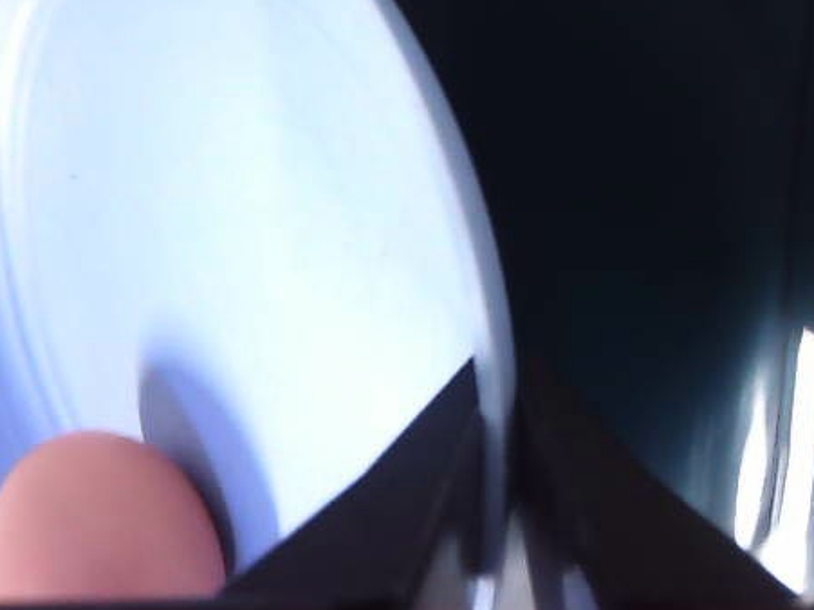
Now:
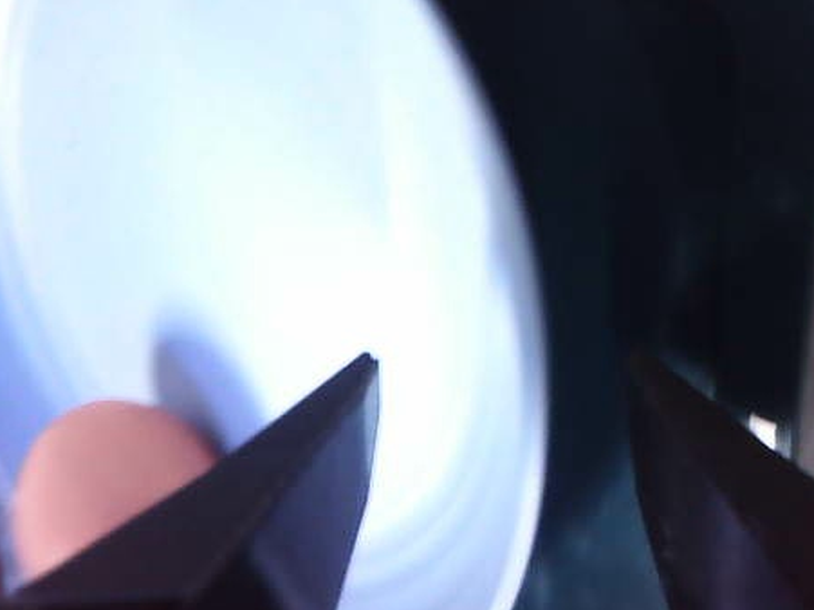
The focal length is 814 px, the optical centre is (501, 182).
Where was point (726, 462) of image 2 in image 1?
on the gripper
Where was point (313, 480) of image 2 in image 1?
on the gripper
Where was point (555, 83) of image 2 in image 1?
out of view
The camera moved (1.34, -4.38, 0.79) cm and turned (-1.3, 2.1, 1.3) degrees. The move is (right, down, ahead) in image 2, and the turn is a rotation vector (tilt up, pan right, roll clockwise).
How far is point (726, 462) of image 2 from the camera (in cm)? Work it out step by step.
Match in image 1: it moves with the camera, so can't triangulate
Depth by eye ≈ 8.9 cm
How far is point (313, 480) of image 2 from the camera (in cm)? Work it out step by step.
Match in image 1: it moves with the camera, so can't triangulate
Depth by eye ≈ 8.9 cm
